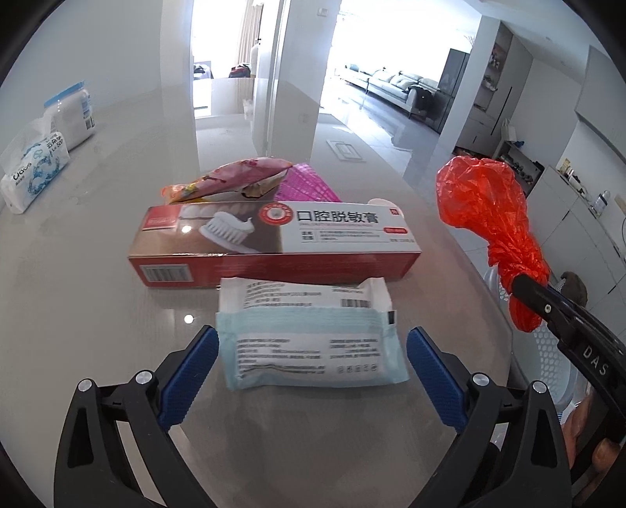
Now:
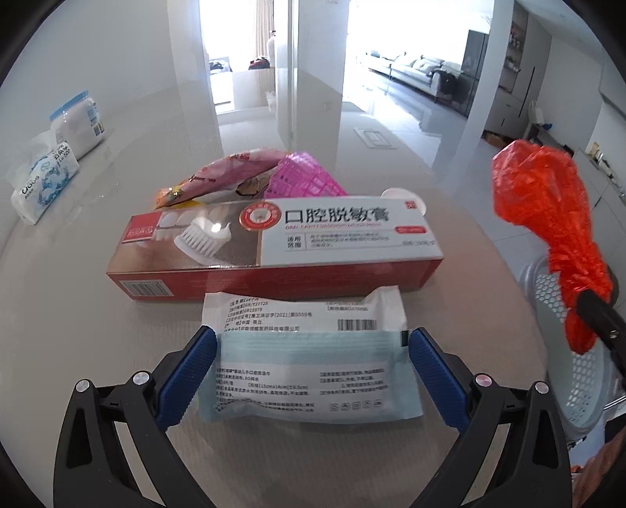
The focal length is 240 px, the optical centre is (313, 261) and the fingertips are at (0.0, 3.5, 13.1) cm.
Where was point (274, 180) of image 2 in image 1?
[283, 185]
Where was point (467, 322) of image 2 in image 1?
[440, 306]
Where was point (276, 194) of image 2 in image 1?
[285, 197]
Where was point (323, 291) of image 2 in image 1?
[328, 277]
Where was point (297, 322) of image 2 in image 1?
[309, 300]
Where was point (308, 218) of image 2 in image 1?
[316, 218]
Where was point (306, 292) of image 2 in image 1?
[314, 277]
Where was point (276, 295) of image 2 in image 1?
[289, 279]
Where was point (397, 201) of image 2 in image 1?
[383, 208]
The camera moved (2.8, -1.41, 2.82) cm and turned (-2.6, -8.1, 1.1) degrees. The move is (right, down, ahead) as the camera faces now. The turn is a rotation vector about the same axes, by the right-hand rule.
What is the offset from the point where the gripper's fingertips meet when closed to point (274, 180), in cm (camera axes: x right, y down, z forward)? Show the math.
Same point in image 1: (283, 185)
Lens distortion: small
Corrected for the turn = (283, 185) rotated by (2.6, 8.1, -1.1) degrees = (315, 174)
Disparity in x = 315 - 274 = 41 px
Pixels from centre = 315 - 313 = 2 px
Depth = (focal length * move right - pixels from centre * move ahead) / disparity = (240 * 2.8 - 2 * 2.82) / 41 = (672 - 5.64) / 41 = 666.36 / 41 = 16.3 cm
Right of the camera: about -2.8 cm
Down from the camera: about -5.8 cm
Offset = (right, down, depth) - fingertips = (-2.8, -5.8, 16.3) - (0.0, 3.5, 13.1) = (-2.8, -9.3, 3.2) cm
Between the fingers? no
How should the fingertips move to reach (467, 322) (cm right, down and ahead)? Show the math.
Same point in image 1: (440, 306)
Lens distortion: too large to triangulate
Depth by eye: about 13.8 cm
Right of the camera: about 10.7 cm
Down from the camera: about 4.2 cm
Offset = (right, down, depth) - fingertips = (10.7, 4.2, 13.8) - (0.0, 3.5, 13.1) = (10.7, 0.7, 0.7) cm
Between the fingers? no
